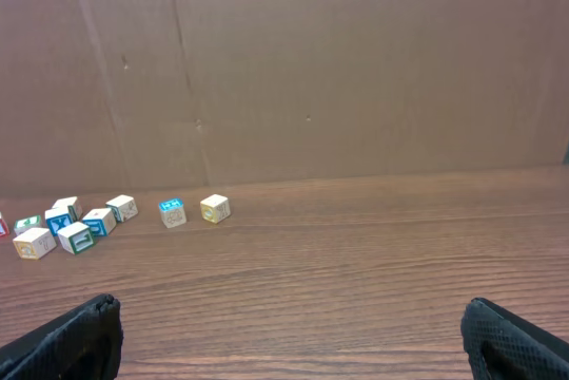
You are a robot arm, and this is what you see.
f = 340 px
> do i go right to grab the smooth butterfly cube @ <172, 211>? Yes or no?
No.
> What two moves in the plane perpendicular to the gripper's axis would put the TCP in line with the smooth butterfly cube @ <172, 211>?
189 mm left; 167 mm down.
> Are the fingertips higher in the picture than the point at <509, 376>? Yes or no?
Yes.
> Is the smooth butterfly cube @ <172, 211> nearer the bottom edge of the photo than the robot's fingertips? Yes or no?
No.
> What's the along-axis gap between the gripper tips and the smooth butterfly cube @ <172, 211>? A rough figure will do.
369 mm.
